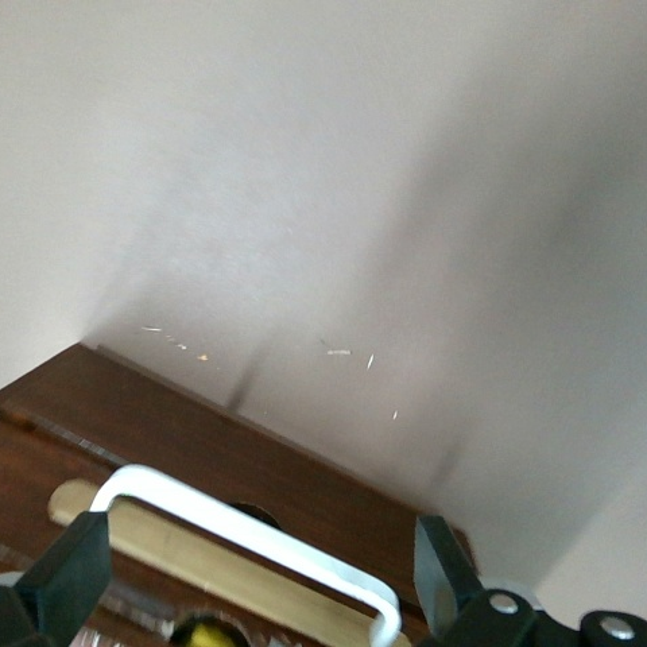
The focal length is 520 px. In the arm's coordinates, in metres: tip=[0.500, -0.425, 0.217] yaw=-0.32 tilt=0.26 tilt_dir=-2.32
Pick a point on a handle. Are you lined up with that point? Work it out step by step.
Handle: at (252, 539)
Going straight down, the gripper lands at: (316, 315)
Gap right in the image: about -0.020 m
Gap up in the image: about -0.066 m
Image right, in the arm's axes = (cos(yaw), sin(yaw)) = (cos(-0.32), sin(-0.32)) = (0.949, -0.315)
Image up, in the arm's axes = (-sin(yaw), cos(yaw)) = (0.315, 0.949)
Move = gap right * image right + gap up * image up = -0.020 * (0.949, -0.315) + (-0.066) * (0.315, 0.949) = (-0.040, -0.056) m
Target = tip + move = (0.500, -0.425) + (-0.040, -0.056) = (0.460, -0.481) m
Length of the move = sqrt((-0.040)^2 + (-0.056)^2) = 0.069 m
Lined up (within 0.02 m)? 0.069 >= 0.02, so no
